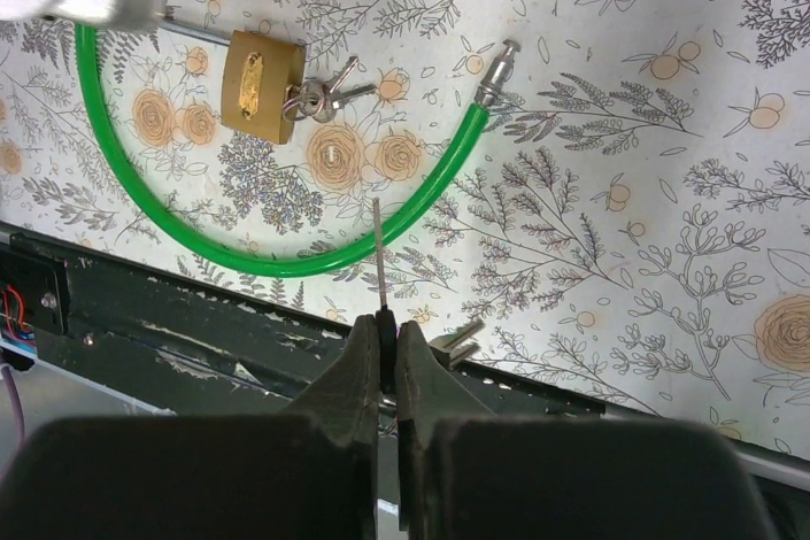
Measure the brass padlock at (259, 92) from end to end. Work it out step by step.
Real size ≈ 5.4 cm
Endpoints: (252, 133), (270, 39)
Size in the image = √((270 − 252)² + (133 − 39)²) = 96 px
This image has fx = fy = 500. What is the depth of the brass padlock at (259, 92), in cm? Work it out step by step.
Distance = focal length × real size / size in the image = 500 × 5.4 / 96 = 28.1 cm
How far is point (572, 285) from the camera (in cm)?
26.8
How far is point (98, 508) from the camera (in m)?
0.031
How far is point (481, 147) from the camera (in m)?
0.267
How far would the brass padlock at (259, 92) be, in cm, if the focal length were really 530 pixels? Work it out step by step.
Distance = focal length × real size / size in the image = 530 × 5.4 / 96 = 29.8 cm
